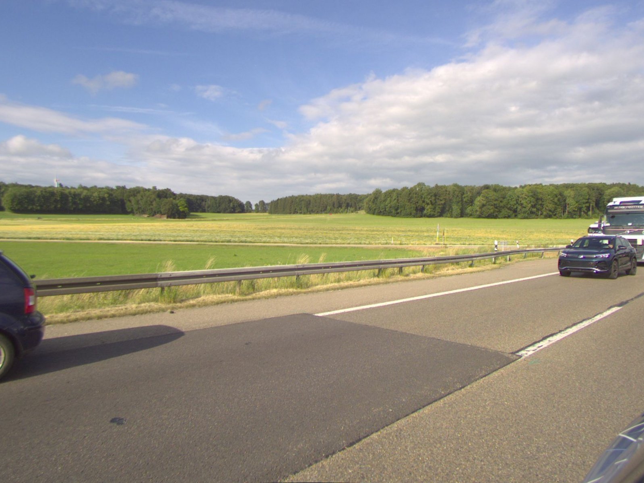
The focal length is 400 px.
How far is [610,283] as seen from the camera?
13.5 metres

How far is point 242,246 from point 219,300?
55138 millimetres

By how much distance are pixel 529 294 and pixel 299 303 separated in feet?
20.8

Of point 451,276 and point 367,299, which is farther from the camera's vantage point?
point 451,276

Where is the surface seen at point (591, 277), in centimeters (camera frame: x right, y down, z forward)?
(1038, 132, 1574)

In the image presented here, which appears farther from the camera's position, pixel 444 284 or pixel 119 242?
pixel 119 242

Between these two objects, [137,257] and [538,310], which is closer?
[538,310]

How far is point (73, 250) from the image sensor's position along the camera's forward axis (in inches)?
2110

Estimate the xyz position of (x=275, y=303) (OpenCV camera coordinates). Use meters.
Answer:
(-1.09, 1.38, 9.20)

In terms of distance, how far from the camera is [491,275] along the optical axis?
16469 millimetres

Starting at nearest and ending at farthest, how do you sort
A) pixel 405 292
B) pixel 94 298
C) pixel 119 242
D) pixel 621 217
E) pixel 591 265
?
pixel 405 292, pixel 94 298, pixel 591 265, pixel 621 217, pixel 119 242

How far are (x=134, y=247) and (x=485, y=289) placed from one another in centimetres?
6020

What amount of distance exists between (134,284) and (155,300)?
669 millimetres

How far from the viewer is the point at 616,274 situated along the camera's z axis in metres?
15.5

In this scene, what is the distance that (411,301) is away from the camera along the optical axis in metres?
9.66

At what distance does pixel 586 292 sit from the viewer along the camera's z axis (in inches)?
443

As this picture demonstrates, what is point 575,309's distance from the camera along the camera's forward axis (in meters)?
8.51

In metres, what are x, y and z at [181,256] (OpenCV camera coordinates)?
(-16.09, 1.63, 45.29)

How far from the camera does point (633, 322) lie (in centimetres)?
734

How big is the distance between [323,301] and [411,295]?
261 centimetres

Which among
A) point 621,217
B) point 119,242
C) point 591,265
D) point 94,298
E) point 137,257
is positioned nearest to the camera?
point 94,298

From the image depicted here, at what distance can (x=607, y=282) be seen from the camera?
1376 centimetres

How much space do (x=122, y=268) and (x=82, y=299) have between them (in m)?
23.5
